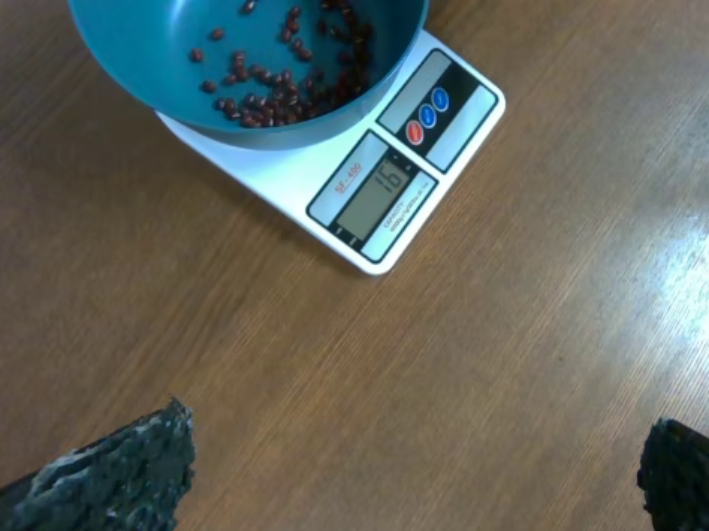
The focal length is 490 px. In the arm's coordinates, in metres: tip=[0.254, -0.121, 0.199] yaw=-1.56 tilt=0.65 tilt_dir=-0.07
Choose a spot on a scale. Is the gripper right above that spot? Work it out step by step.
Scale: pixel (359, 186)
Spot straight below the gripper: (401, 388)
Error right in the image: about -0.029 m
Error up in the image: about 0.123 m
Image right, in the arm's axes = (cos(yaw), sin(yaw)) = (cos(-1.56), sin(-1.56)) = (0.011, -1.000)
Image up, in the arm's axes = (-sin(yaw), cos(yaw)) = (1.000, 0.011)
Move = error right * image right + error up * image up = -0.029 * (0.011, -1.000) + 0.123 * (1.000, 0.011) = (0.123, 0.030) m
Target = tip + move = (0.254, -0.121) + (0.123, 0.030) = (0.377, -0.091) m
Distance to move = sqrt(0.123^2 + 0.030^2) = 0.127 m
Lined up (within 0.02 m)? 0.127 >= 0.02, so no
